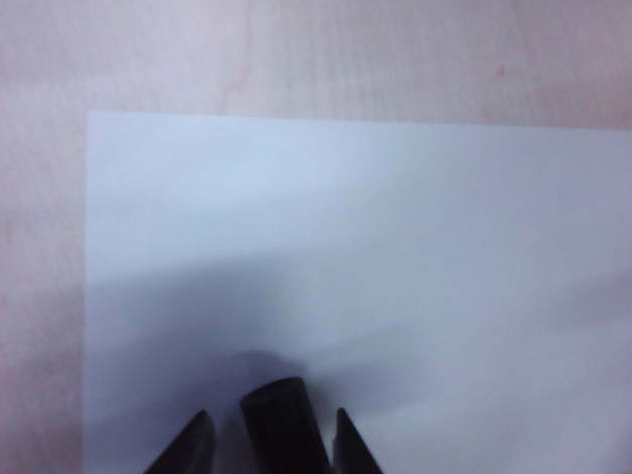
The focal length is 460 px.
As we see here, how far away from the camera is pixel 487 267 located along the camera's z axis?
127 millimetres

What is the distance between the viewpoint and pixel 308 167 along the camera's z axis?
0.393 ft

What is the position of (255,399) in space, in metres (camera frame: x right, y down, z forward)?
(-0.013, 0.036, 0.102)

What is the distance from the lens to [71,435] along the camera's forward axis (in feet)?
0.34

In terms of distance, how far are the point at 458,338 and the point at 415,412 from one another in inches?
0.89

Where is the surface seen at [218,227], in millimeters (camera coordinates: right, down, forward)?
(-24, -2, 114)

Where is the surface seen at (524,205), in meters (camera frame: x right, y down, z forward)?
(0.059, -0.009, 0.131)

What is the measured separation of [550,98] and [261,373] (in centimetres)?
11.4

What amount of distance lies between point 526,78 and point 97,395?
0.465 ft

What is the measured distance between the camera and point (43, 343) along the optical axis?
103 millimetres

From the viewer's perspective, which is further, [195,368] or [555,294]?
[555,294]

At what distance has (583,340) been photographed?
0.13m

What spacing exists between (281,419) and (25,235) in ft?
0.23

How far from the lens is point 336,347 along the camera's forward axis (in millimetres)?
116

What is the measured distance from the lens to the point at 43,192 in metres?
0.11

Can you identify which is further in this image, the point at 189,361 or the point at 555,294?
the point at 555,294

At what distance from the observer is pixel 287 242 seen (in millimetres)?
117

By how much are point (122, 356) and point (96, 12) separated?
8.3cm

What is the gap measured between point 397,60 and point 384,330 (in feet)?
0.24

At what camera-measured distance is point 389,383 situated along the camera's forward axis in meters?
0.12
